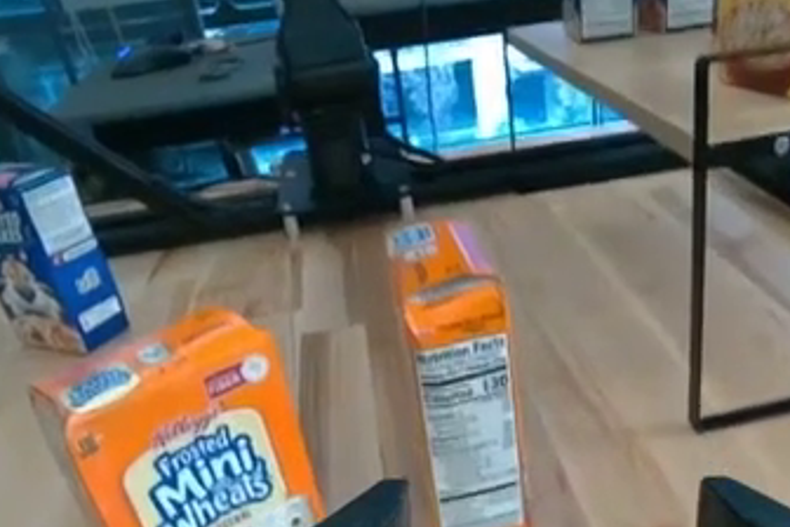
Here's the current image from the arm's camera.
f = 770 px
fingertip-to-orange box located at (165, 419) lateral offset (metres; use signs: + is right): -0.117
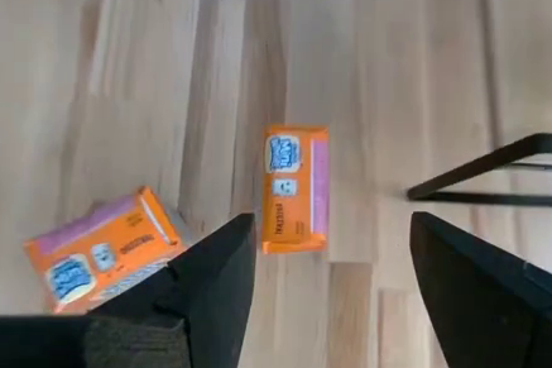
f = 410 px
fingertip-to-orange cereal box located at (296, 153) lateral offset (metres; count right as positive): -0.013
